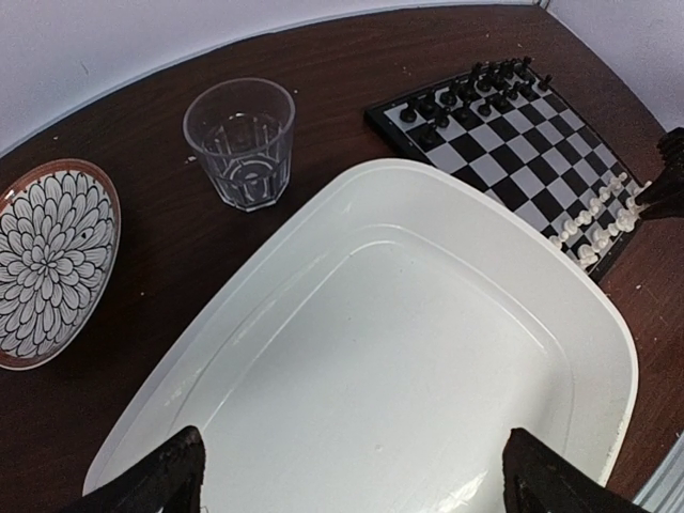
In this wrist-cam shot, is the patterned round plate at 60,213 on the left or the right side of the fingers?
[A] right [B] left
B
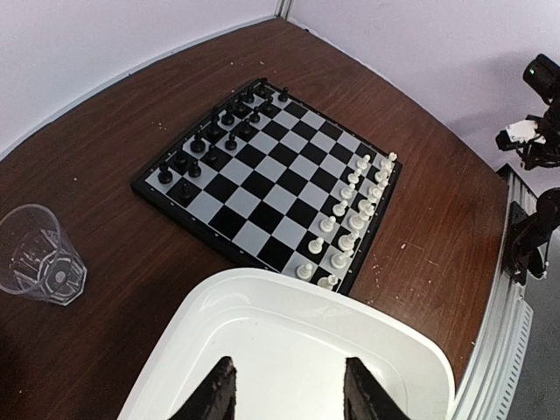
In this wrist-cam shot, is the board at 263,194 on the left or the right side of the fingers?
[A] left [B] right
A
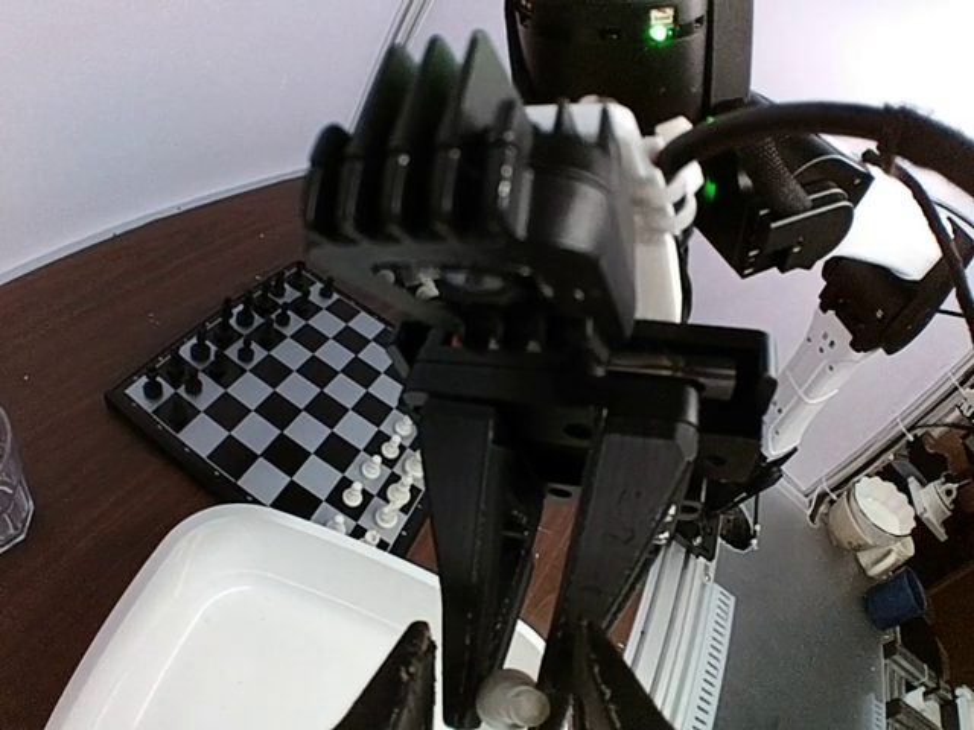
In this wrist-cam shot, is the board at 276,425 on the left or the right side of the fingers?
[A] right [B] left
B
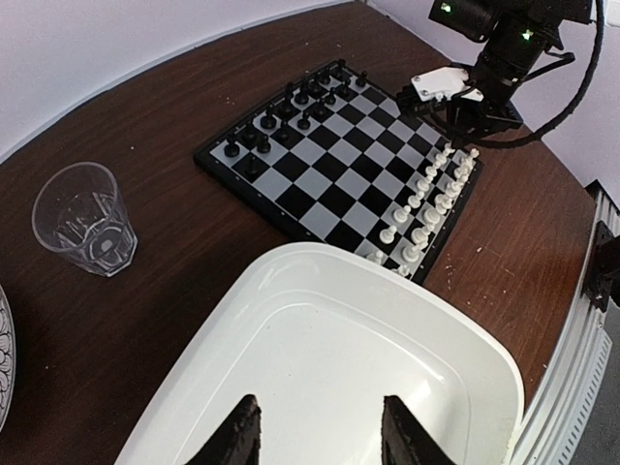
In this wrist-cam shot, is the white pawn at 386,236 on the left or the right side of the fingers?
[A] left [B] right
B
